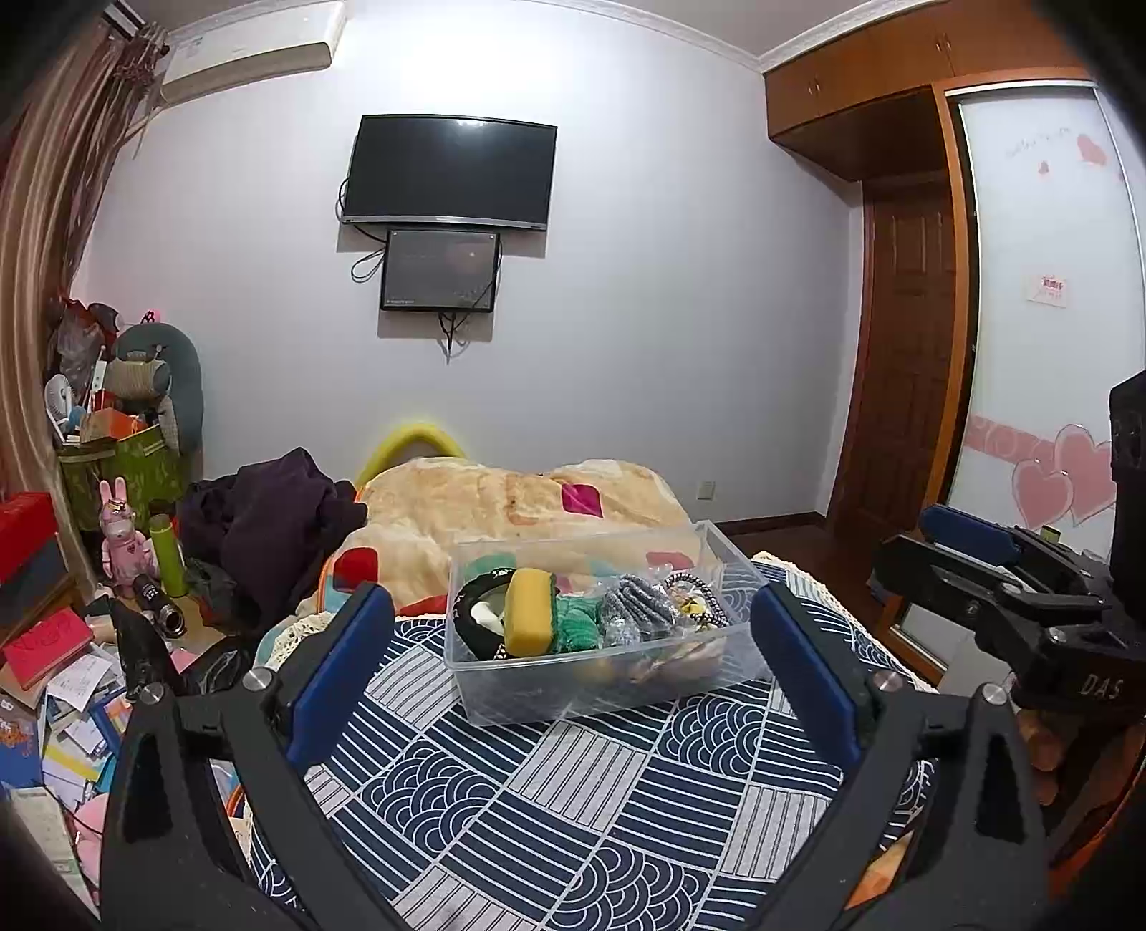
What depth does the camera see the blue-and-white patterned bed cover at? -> about 21.5 centimeters
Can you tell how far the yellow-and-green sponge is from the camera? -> about 27.1 centimeters
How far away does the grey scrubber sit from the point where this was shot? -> about 32.1 centimeters
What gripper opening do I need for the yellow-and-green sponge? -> about 3.1 centimeters
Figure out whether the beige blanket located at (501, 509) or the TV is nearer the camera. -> the beige blanket
